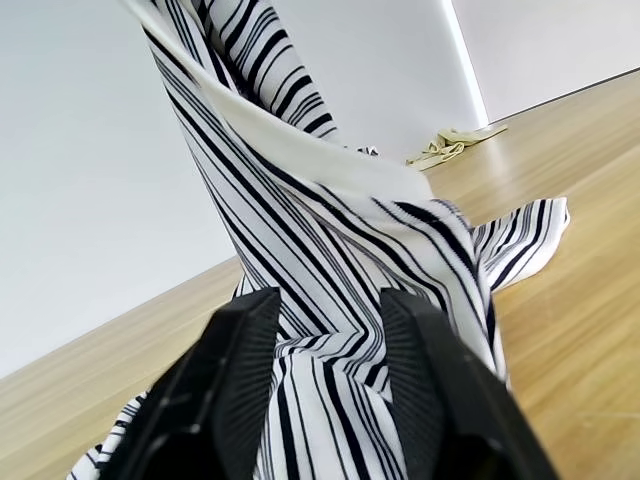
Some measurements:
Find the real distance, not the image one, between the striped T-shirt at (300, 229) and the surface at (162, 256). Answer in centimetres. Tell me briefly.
Around 59 cm.
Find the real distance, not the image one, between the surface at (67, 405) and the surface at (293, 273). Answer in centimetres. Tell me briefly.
Around 33 cm.
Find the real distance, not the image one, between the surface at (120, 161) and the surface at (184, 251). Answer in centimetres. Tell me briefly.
Around 21 cm.
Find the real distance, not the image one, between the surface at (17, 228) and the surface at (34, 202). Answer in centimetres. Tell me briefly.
Around 6 cm.
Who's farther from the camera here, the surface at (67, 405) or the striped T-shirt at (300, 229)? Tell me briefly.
the surface at (67, 405)
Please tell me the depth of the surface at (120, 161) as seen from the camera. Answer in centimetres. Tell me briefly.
Its depth is about 59 cm.
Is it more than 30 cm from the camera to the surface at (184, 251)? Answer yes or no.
yes
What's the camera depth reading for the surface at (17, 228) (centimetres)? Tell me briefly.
About 55 cm from the camera.
